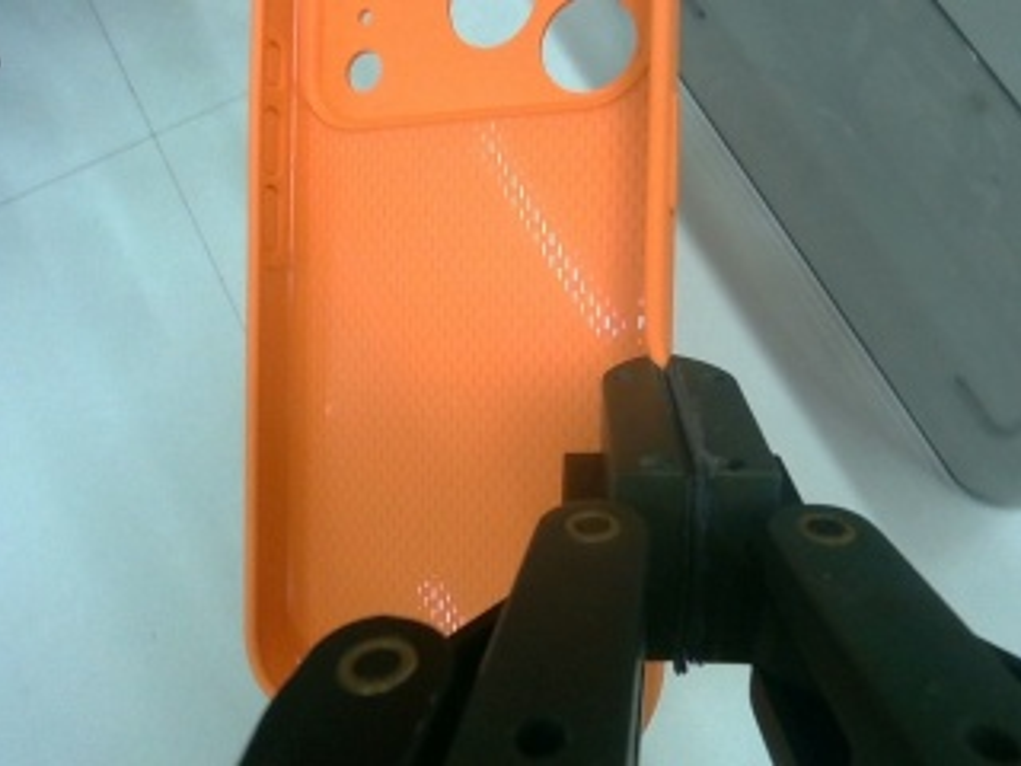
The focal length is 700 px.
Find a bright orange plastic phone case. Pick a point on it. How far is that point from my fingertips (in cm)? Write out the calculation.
Where the fingertips would meet: at (652, 434), depth ~ 11.2 cm
Bright orange plastic phone case: at (461, 186), depth ~ 10.5 cm
Forward = object depth - fingertip depth = 10.5 - 11.2 = -0.7 cm
Right of the fingertips ~ -3.0 cm
Down from the fingertips ~ -3.8 cm
Distance = sqrt(forward**2 + right**2 + down**2) = sqrt((-0.7)**2 + (-3.0)**2 + (-3.8)**2) = 4.9 cm
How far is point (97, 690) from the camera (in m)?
0.185
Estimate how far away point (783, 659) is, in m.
0.071
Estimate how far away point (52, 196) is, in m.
0.215
